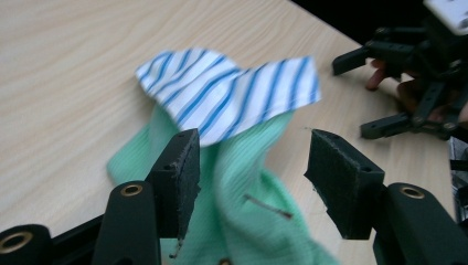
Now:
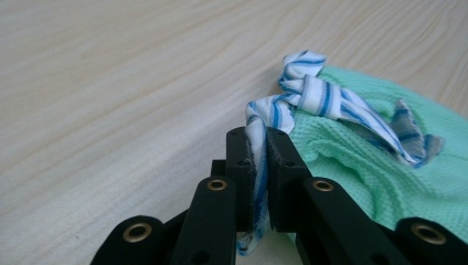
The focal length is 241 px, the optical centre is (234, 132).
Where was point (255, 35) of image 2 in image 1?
[107, 39]
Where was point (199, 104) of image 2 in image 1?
[40, 101]
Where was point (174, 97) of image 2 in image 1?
[10, 97]
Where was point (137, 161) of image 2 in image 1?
out of view
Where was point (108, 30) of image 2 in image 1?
out of view
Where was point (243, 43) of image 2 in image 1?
[93, 46]
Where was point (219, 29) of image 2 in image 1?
[67, 34]
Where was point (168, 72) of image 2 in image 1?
[2, 74]
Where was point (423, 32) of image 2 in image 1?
[261, 33]
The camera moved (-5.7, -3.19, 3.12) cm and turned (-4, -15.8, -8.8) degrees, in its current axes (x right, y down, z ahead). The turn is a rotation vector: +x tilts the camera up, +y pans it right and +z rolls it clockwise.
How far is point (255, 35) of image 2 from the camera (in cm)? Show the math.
In image 1: (107, 39)
Lens distortion: small
Corrected for the turn = (107, 39) rotated by (4, 15.8, 8.8) degrees = (196, 16)
Shift in x = 196 − 255 = -59 px
Pixels from centre = 196 − 234 = -38 px
Depth = (focal length × move right − pixels from centre × move ahead) / shift = (241 × (-5.7) − (-38) × 3.12) / (-59) = (-1373.7 − (-118.56)) / (-59) = -1255.14 / (-59) = 21.3 cm
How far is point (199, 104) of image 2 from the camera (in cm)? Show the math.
In image 1: (40, 101)
Lens distortion: small
Corrected for the turn = (40, 101) rotated by (4, 15.8, 8.8) degrees = (136, 69)
Shift in x = 136 − 199 = -63 px
Pixels from centre = 136 − 234 = -98 px
Depth = (focal length × move right − pixels from centre × move ahead) / shift = (241 × (-5.7) − (-98) × 3.12) / (-63) = (-1373.7 − (-305.76)) / (-63) = -1067.94 / (-63) = 17.0 cm
